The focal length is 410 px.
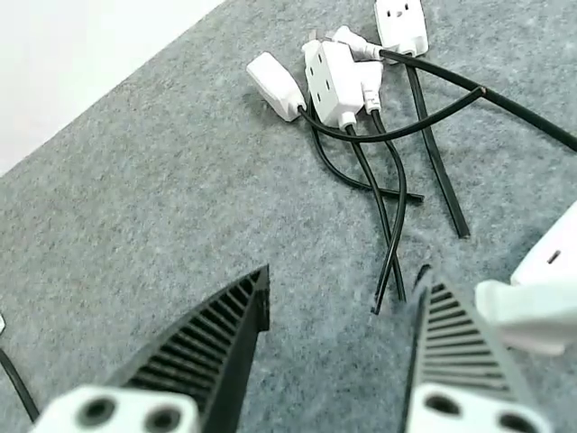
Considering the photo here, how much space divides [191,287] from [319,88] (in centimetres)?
14.0

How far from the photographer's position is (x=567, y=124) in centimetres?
19.5

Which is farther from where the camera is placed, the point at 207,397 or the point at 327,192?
the point at 327,192

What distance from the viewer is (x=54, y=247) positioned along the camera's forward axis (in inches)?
12.30

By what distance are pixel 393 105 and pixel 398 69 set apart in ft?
0.093

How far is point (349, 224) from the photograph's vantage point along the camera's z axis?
8.61 inches

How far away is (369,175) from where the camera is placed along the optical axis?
22.0cm

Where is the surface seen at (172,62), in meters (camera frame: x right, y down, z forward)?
(-0.103, -0.137, 0.364)

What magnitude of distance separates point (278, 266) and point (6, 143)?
0.343 m

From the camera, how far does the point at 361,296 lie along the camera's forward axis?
198mm

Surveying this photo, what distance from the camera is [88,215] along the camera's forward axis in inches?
12.34

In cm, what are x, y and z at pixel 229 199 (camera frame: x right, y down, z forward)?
(-3.8, -1.1, 26.2)

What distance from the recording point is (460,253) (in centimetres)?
18.9

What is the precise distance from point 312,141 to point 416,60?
0.075m

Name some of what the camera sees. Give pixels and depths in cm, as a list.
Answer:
- socket block [332, 70]: 23.7 cm

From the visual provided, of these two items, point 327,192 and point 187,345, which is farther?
point 327,192

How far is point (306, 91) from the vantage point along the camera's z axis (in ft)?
0.900
